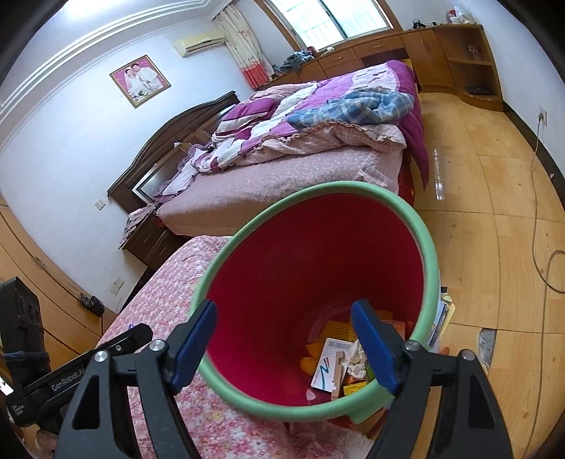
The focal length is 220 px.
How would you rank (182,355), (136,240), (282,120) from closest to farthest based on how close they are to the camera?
1. (182,355)
2. (282,120)
3. (136,240)

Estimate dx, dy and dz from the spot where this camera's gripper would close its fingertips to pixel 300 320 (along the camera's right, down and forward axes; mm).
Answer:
(29, 98, 246)

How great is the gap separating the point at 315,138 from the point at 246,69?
3097 mm

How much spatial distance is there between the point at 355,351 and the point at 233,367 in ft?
0.593

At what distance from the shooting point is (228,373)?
0.566 feet

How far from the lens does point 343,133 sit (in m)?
0.507

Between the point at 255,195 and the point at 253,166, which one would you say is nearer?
the point at 255,195

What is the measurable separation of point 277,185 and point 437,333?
592mm

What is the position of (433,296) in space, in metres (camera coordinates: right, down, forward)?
(0.103, 0.035, 0.120)

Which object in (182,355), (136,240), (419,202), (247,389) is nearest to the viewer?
(182,355)

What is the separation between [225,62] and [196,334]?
3.626 metres

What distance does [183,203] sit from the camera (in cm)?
129.8

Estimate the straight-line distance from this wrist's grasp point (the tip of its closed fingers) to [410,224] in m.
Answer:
0.121

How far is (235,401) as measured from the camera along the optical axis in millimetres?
129

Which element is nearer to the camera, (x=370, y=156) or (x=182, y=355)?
(x=182, y=355)

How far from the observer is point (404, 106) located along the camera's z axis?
473 millimetres

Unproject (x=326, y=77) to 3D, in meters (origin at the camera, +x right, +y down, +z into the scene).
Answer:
(0.551, -2.162, 2.132)

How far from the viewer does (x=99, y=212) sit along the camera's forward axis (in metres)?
1.533

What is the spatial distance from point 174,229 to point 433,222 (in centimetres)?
177.6

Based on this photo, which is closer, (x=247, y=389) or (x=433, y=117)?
(x=247, y=389)

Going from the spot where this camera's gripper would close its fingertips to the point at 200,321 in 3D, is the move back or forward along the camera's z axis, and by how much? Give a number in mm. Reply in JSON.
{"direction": "back", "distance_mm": 36}

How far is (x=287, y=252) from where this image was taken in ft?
0.996

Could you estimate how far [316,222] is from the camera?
276mm

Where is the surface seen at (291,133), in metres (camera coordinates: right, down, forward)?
(0.028, -0.399, 0.700)

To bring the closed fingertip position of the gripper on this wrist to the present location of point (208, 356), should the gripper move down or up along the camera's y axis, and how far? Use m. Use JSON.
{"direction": "down", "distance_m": 0.066}

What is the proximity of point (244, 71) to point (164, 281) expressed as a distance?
3.468 meters

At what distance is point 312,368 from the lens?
1.080 feet
